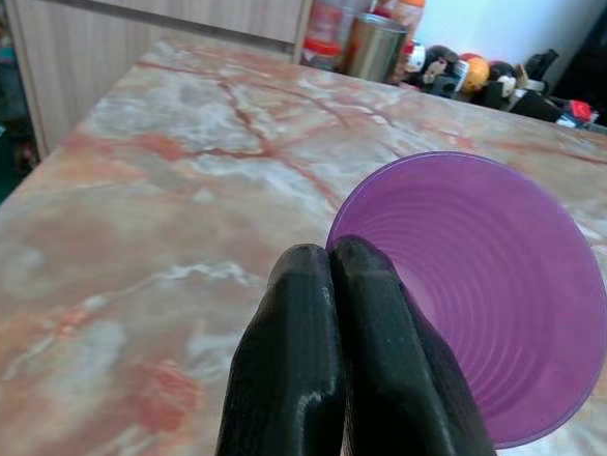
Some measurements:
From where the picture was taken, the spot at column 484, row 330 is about 14.5 centimetres away.
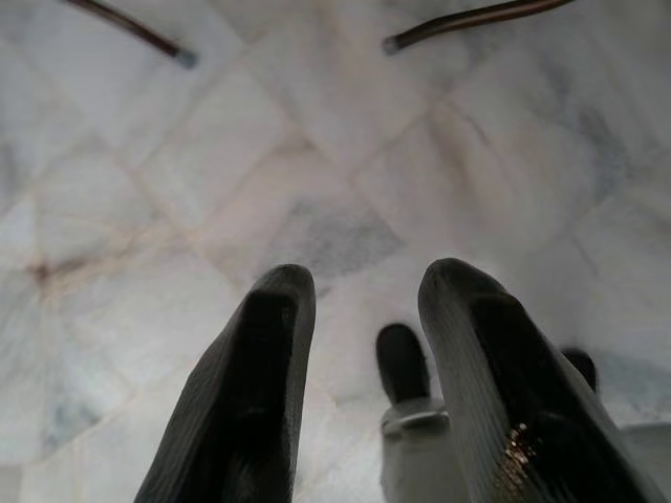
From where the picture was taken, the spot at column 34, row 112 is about 81.6 centimetres away.
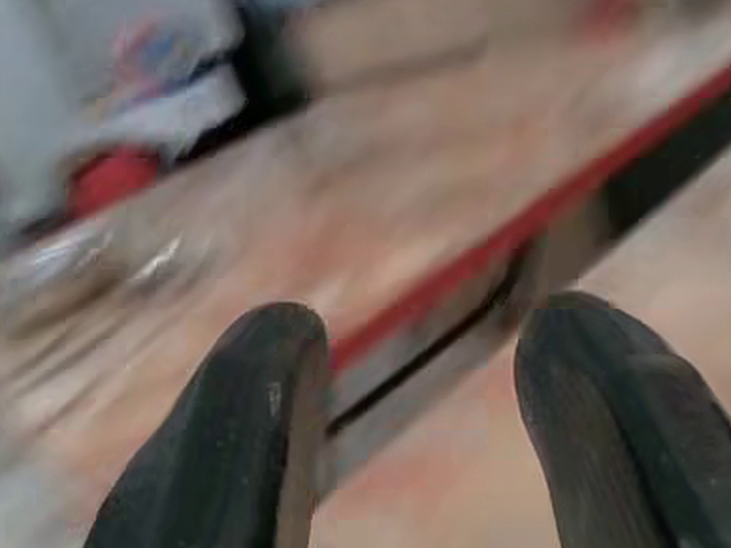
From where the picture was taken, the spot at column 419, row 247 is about 54.6 centimetres away.
